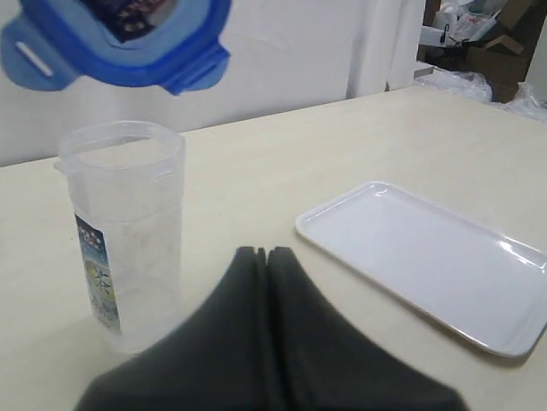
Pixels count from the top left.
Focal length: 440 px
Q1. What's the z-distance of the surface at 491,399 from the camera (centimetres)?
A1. 33.6 cm

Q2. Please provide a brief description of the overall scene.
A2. A pale tabletop holds several items, including a transparent vessel and a shallow white tray. A blue object enters the view from above, and dark gripper fingers appear in the foreground. Some clutter is visible in the background.

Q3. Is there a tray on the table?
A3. Yes, there is a tray on the table.

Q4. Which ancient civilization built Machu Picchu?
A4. The Inca civilization

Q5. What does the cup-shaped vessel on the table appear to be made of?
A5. Clear plastic

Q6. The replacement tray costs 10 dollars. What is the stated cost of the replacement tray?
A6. 10 dollars

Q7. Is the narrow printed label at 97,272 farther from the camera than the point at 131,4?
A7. No

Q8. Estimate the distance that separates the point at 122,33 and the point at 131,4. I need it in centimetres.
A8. 4.2 cm

